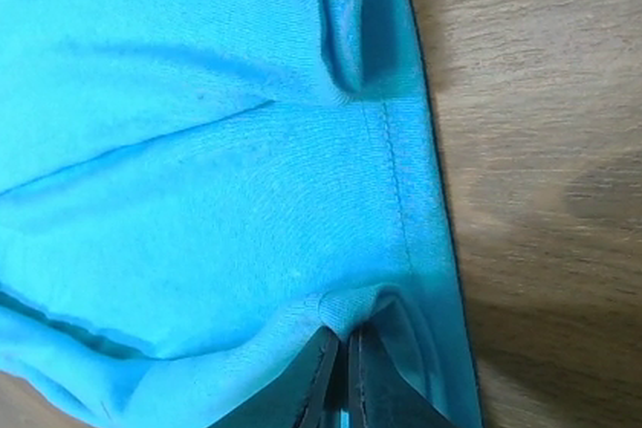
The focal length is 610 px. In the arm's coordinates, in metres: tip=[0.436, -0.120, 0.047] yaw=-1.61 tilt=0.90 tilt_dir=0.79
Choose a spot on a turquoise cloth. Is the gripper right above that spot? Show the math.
Turquoise cloth: pixel (156, 156)
Where the gripper would land: (391, 317)
Error right in the picture ≈ -0.101 m
Error up in the picture ≈ 0.034 m
Picture right, in the arm's axes = (cos(yaw), sin(yaw)) = (cos(-1.61), sin(-1.61)) = (-0.039, -0.999)
Picture up, in the arm's axes = (-sin(yaw), cos(yaw)) = (0.999, -0.039)
Move = error right · picture right + error up · picture up = -0.101 · (-0.039, -0.999) + 0.034 · (0.999, -0.039) = (0.038, 0.100) m
New position = tip + move = (0.436, -0.120) + (0.038, 0.100) = (0.474, -0.020) m
Distance to move = √(0.038² + 0.100²) = 0.107 m
Lined up (within 0.02 m)? 0.107 ≥ 0.02, so no
